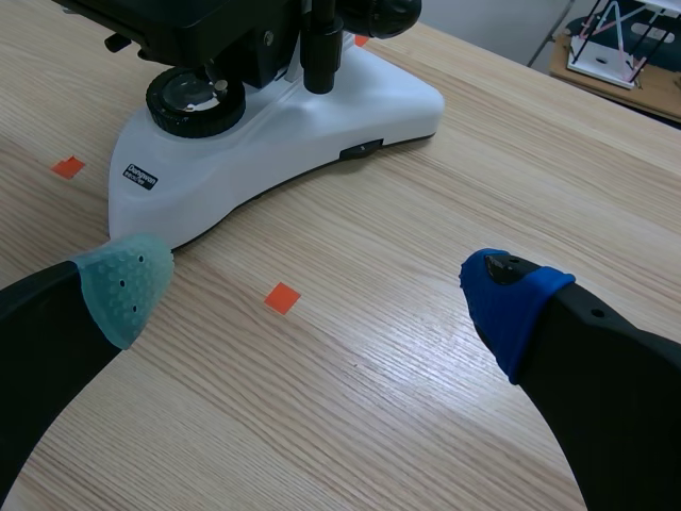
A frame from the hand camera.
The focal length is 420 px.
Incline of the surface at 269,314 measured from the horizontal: 0°
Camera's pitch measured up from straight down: 30°
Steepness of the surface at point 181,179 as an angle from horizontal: 23°
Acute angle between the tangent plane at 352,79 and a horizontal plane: 7°
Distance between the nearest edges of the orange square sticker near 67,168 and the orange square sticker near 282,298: 19.6 centimeters
